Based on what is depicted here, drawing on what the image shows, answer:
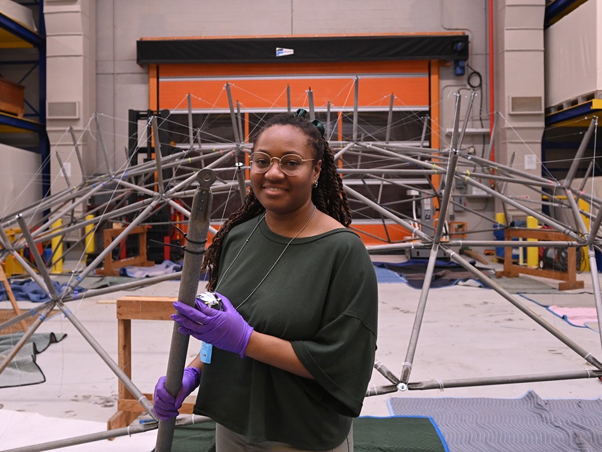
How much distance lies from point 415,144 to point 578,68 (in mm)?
2966

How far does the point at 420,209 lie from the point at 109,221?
6.03 meters

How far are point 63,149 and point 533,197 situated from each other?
9144 millimetres

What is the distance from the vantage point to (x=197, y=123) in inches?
477

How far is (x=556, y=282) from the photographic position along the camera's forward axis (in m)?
8.70

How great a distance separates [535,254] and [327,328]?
29.3ft

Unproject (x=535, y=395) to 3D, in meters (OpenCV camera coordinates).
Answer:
(1.56, 1.13, 3.97)

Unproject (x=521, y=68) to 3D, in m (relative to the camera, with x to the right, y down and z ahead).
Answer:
(4.15, -2.97, 11.27)

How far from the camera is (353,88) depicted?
11931 mm

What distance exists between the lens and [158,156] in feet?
12.9

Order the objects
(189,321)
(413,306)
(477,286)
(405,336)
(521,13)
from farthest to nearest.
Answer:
(521,13), (477,286), (413,306), (405,336), (189,321)

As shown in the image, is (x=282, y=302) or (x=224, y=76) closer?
(x=282, y=302)

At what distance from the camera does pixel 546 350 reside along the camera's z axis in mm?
5154

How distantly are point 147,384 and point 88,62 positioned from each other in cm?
933

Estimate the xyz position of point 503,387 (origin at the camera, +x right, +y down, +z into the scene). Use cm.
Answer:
(147, 117, 432)

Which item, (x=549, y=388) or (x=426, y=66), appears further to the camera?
(x=426, y=66)

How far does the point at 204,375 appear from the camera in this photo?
1588 millimetres

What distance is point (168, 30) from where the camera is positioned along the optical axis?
12221 mm

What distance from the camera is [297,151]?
153 cm

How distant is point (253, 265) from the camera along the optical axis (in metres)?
1.56

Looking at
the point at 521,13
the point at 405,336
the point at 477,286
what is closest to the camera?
the point at 405,336

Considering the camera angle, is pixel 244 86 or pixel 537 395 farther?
pixel 244 86

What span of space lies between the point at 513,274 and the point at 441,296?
6.41 feet
